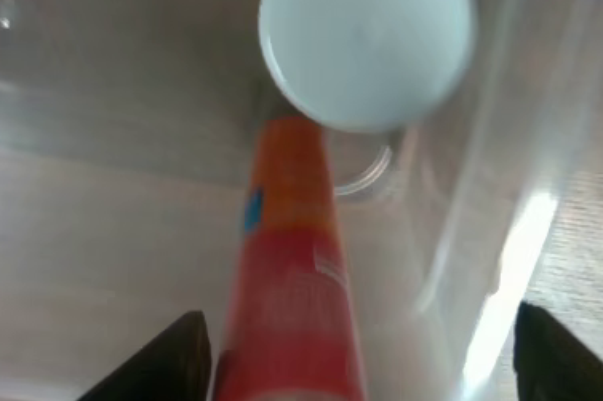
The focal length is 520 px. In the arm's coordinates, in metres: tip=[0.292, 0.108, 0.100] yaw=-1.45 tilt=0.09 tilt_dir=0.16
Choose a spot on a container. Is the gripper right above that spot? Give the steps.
Container: at (53, 88)
Where the gripper would land: (345, 143)
Error right in the image ≈ -0.109 m
Error up in the image ≈ 0.021 m
Image right, in the arm's axes = (cos(yaw), sin(yaw)) = (cos(-1.45), sin(-1.45)) = (0.121, -0.993)
Image up, in the arm's axes = (-sin(yaw), cos(yaw)) = (0.993, 0.121)
Move = error right × image right + error up × image up = -0.109 × (0.121, -0.993) + 0.021 × (0.993, 0.121) = (0.008, 0.111) m
New position = tip + move = (0.292, 0.108) + (0.008, 0.111) = (0.300, 0.219) m
Distance to move = √(0.008² + 0.111²) = 0.111 m
Lined up (within 0.02 m)? 0.111 ≥ 0.02, so no
